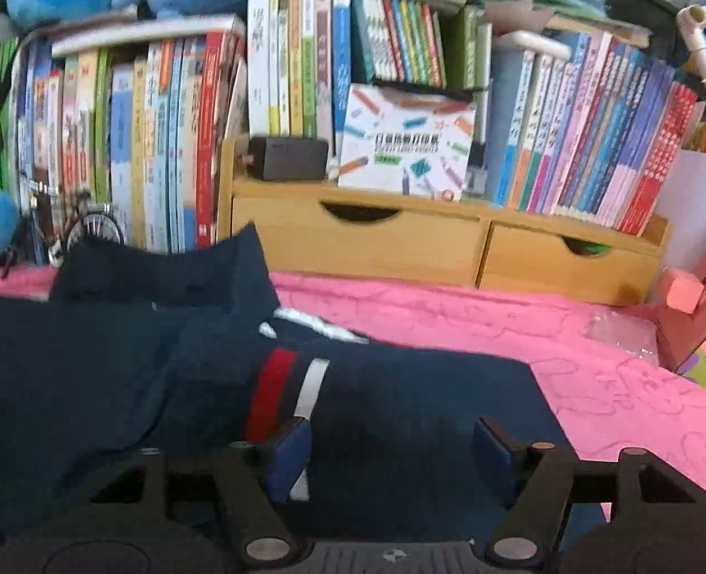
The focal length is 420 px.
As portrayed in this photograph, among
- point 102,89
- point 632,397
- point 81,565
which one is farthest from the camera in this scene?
point 102,89

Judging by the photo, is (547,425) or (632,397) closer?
(547,425)

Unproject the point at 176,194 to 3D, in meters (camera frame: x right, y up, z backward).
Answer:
(-0.175, 0.094, -0.387)

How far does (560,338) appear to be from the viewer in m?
0.337

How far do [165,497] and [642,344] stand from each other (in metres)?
0.411

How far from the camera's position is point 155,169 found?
0.377m

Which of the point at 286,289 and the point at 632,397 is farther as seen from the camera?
the point at 286,289

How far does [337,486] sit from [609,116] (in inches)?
17.94

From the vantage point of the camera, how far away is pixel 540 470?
77 millimetres

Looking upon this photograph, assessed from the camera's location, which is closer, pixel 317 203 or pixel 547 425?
pixel 547 425

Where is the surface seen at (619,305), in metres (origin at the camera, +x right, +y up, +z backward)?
(0.307, -0.015, -0.419)

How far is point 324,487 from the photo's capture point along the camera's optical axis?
0.163 m

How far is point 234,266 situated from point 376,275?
14.7 centimetres

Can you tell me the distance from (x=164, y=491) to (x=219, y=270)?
242 mm

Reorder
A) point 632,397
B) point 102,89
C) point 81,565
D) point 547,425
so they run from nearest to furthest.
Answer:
1. point 81,565
2. point 547,425
3. point 632,397
4. point 102,89

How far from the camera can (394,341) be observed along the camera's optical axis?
1.021 ft

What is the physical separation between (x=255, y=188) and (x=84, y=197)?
0.193m

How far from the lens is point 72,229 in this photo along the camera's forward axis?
0.358 metres

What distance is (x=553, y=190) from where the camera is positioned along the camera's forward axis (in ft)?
1.320

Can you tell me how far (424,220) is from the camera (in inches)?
14.95

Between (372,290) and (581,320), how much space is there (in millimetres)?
206

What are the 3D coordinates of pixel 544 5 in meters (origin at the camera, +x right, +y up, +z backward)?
(0.200, 0.322, -0.359)

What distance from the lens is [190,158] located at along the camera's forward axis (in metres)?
0.374
